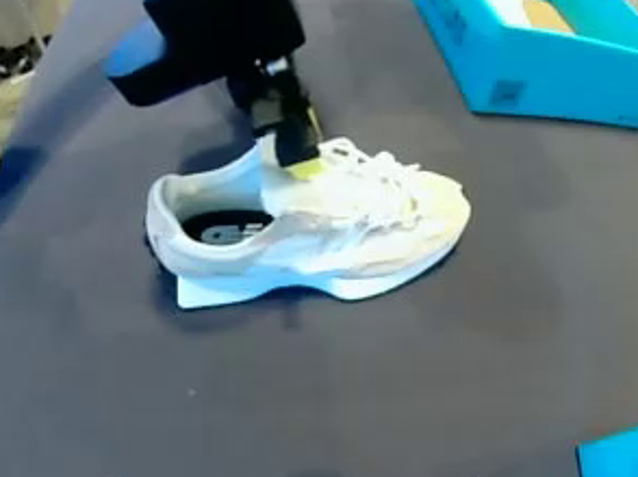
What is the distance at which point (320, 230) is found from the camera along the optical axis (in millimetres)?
350

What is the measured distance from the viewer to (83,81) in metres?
0.611

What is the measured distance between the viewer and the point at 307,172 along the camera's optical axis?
35.7cm

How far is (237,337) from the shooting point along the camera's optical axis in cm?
39.5

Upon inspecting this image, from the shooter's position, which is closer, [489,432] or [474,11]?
[489,432]

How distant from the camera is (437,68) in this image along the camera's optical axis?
0.601 meters

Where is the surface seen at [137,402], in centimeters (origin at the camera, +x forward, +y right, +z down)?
(36.2, -16.1, 14.0)

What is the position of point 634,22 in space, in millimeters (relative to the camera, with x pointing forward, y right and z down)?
(519, 472, -360)

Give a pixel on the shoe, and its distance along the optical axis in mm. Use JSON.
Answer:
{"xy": [337, 224], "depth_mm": 348}

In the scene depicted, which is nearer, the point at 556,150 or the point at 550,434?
the point at 550,434

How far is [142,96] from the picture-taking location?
0.238 metres

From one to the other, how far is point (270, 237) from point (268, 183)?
1.80 inches

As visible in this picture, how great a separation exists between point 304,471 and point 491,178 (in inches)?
14.51

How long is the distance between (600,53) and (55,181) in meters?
0.683

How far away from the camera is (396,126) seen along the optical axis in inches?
21.00

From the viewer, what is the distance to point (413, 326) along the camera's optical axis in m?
0.400

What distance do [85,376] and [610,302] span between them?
53.8 cm

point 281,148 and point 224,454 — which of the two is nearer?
point 281,148
